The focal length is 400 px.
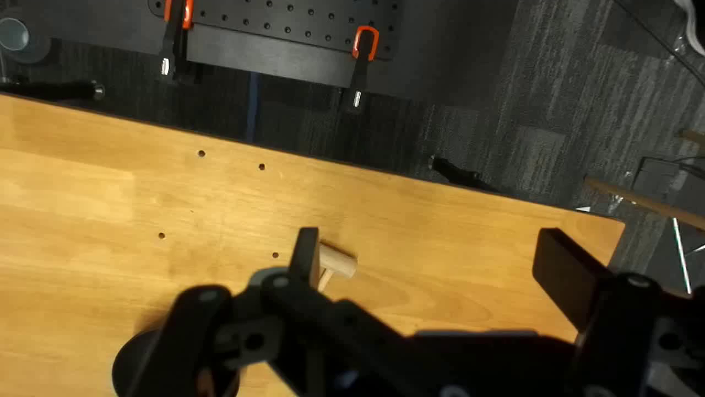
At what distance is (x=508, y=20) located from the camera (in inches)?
20.39

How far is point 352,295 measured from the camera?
61.6 cm

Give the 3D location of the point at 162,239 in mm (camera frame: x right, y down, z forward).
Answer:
(-269, 55, 569)

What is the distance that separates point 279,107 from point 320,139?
16.3cm

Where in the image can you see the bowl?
[132,359]

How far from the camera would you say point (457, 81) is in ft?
1.770

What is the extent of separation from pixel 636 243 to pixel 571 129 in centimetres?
53.0

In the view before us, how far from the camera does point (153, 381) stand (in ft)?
0.262

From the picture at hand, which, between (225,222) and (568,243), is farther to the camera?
(225,222)

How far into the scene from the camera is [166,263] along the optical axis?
57.9 cm

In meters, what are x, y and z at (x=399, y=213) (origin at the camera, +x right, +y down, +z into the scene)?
(0.066, 0.018, 0.583)

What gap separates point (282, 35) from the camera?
50.6cm

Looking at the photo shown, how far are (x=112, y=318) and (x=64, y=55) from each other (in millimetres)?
994

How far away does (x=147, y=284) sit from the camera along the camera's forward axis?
587mm

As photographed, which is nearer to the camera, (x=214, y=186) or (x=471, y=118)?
(x=214, y=186)

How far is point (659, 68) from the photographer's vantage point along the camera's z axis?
1326mm

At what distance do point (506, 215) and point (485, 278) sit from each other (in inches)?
4.10

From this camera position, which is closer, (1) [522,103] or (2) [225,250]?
(2) [225,250]
